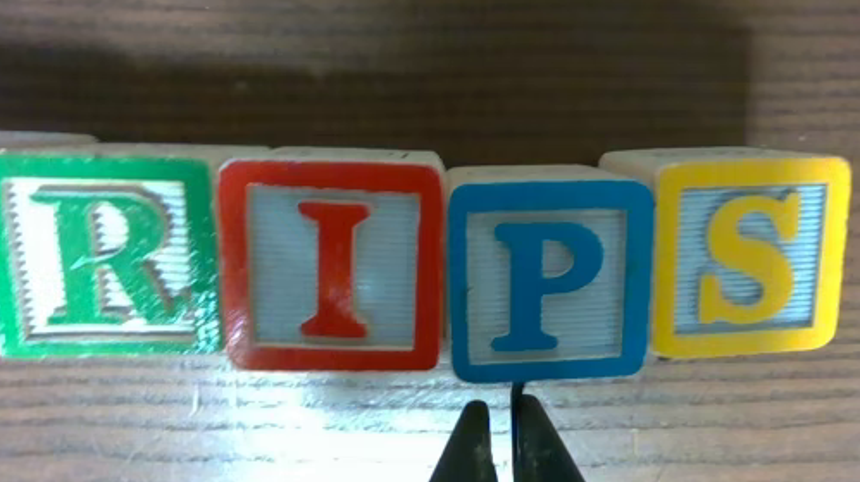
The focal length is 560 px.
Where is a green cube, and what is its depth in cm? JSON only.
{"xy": [93, 222], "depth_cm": 7.3}
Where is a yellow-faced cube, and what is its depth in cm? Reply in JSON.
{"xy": [748, 202], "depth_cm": 8.1}
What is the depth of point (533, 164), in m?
0.107
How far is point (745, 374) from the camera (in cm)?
12.1
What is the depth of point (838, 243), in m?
0.084
